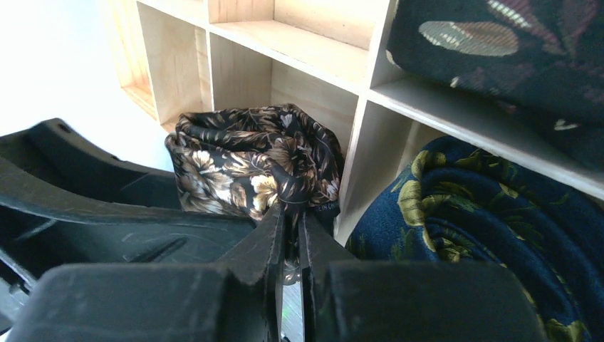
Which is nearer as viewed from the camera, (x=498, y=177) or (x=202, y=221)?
(x=498, y=177)

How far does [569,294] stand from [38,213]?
0.182 metres

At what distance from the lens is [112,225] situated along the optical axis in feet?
0.412

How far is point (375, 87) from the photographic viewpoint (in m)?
0.107

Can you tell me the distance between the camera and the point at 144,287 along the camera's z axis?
0.032 meters

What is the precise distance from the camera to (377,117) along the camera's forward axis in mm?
119

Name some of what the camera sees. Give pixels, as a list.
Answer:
- dark rolled tie [498, 50]
- rolled blue floral tie [484, 235]

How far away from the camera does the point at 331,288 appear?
3.6 centimetres

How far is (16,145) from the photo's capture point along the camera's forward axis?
0.493 ft

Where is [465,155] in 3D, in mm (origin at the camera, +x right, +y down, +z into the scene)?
(60, -7, 109)

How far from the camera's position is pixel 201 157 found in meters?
0.141

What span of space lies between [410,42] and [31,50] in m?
0.402

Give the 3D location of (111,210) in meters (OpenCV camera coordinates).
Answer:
(-0.075, 0.014, 0.123)

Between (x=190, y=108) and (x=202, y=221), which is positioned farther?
(x=190, y=108)

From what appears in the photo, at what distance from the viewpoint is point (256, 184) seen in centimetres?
13.5

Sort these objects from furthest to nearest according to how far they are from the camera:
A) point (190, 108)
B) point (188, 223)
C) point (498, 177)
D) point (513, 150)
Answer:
point (190, 108), point (188, 223), point (498, 177), point (513, 150)

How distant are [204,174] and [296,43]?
0.250 ft

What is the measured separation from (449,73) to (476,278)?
5.2cm
